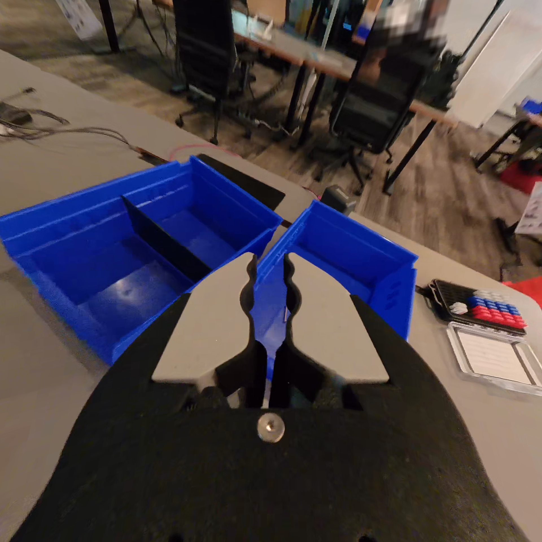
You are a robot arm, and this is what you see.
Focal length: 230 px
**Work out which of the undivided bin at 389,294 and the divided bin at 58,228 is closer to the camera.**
That would be the divided bin.

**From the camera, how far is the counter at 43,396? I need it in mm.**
Roughly 252 mm.

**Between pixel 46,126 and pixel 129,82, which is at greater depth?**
The farther one is pixel 129,82.

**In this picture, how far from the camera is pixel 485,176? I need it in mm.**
3227 mm.

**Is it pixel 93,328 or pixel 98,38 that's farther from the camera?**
Pixel 98,38 sits farther back.

